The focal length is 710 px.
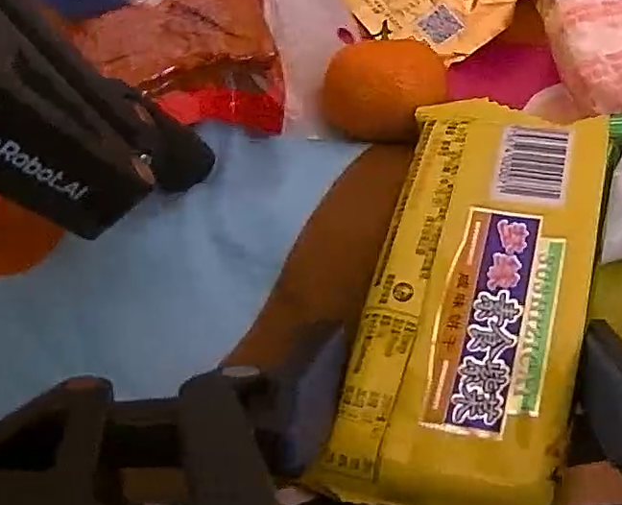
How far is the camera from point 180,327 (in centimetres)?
17.1

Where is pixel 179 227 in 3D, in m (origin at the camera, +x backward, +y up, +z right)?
(-0.187, 0.006, -0.035)

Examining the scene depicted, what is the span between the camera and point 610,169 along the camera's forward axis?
16.8 centimetres

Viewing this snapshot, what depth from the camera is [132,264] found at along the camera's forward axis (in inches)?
7.12

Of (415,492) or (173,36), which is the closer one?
(415,492)

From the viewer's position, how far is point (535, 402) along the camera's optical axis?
126 mm

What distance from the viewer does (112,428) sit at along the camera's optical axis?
89 mm

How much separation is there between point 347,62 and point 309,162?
0.033m

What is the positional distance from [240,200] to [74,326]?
0.182 ft

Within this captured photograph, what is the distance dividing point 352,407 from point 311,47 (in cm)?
12.6

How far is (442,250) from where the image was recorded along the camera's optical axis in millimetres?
159

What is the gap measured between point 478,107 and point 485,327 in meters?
0.066

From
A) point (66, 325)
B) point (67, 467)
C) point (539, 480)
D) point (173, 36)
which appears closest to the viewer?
point (67, 467)

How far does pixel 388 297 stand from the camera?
0.511 feet

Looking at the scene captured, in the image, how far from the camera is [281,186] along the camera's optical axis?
19.1 cm

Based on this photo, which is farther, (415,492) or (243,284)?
(243,284)

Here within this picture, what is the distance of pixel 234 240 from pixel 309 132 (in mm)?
48

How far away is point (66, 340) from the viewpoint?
16.7 cm

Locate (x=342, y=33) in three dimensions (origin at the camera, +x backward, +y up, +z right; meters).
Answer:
(-0.227, 0.072, 0.009)

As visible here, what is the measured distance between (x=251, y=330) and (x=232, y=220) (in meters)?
0.031

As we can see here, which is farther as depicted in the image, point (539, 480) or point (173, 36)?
point (173, 36)

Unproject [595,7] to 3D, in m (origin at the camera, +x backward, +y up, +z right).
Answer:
(-0.198, 0.076, 0.087)

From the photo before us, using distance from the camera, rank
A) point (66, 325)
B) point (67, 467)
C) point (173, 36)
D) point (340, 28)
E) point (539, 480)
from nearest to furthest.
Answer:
1. point (67, 467)
2. point (539, 480)
3. point (66, 325)
4. point (173, 36)
5. point (340, 28)
